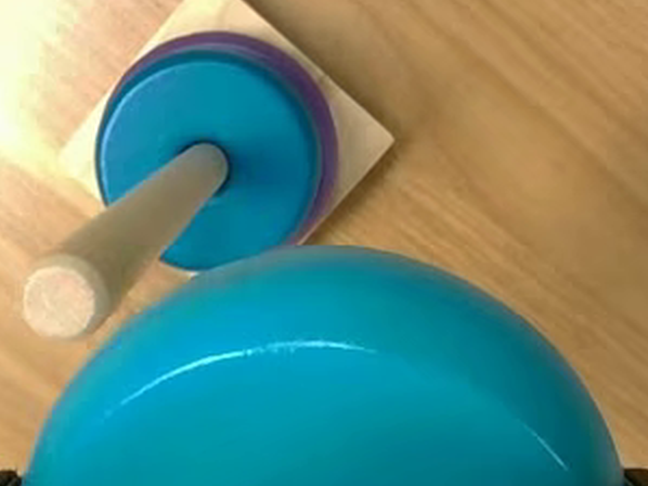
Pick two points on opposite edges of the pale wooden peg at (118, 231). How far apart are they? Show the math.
True size ≈ 1.2 cm
Edge pixels: (100, 213), (149, 262)
Size in pixels = √((149 - 100)² + (262 - 213)²) = 69 px
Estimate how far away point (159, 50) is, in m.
0.265
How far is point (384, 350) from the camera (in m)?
0.074
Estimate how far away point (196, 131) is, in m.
0.245
